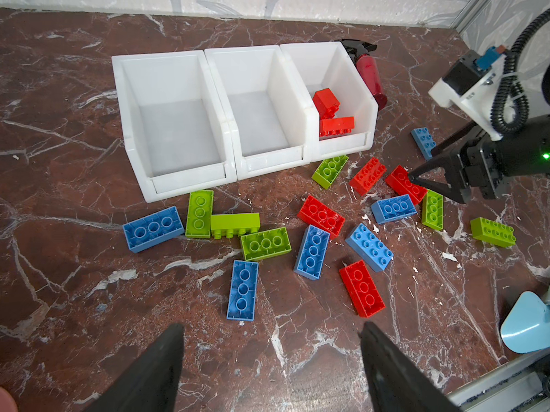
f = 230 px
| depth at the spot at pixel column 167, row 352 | 80 mm. |
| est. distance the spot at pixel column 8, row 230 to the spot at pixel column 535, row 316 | 735 mm. |
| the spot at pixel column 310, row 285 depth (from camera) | 325 mm. |
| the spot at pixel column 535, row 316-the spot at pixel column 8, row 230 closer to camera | The spot at pixel column 8, row 230. |
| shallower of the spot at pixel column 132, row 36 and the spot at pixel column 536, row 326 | The spot at pixel column 536, row 326. |
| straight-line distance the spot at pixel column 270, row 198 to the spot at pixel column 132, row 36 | 387 mm. |
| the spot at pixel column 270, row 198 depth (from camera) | 361 mm. |
